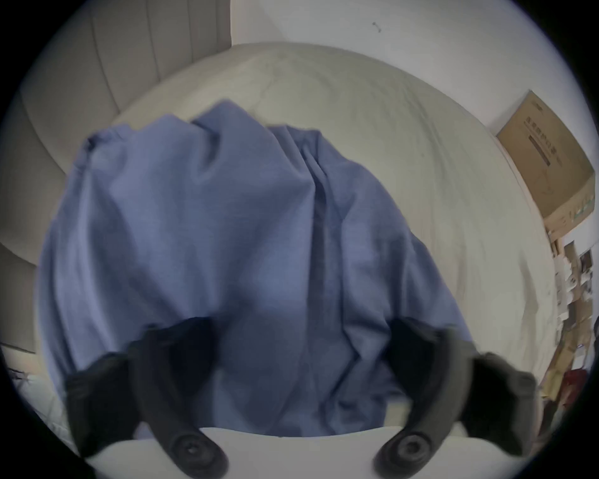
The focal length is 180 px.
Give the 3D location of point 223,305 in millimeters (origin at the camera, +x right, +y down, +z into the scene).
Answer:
(-52, 46, 112)

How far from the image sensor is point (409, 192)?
4.88 inches

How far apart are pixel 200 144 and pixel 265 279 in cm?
13.2

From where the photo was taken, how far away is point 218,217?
124mm

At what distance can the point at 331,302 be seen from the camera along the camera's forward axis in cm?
12.2

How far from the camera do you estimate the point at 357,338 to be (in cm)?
10.9

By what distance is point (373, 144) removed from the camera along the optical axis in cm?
14.2

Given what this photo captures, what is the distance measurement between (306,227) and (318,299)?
0.172 feet

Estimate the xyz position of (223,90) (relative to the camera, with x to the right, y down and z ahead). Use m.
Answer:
(-0.099, -0.194, 0.167)

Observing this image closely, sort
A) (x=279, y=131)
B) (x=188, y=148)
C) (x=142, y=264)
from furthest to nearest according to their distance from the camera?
(x=279, y=131) > (x=188, y=148) > (x=142, y=264)

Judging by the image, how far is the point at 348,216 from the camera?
138mm

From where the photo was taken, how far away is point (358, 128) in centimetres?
14.9

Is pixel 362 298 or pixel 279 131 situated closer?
pixel 362 298

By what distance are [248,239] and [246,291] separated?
3.6 cm

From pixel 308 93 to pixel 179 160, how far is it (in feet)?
0.55

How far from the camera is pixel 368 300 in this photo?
0.385 ft

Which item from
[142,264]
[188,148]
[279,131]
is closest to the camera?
[142,264]

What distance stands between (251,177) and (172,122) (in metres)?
0.11

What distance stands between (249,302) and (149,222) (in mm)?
104

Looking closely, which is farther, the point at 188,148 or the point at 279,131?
the point at 279,131

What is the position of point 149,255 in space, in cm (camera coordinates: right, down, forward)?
(-11.6, 1.2, 10.6)

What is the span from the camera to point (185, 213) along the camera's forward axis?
12.1cm
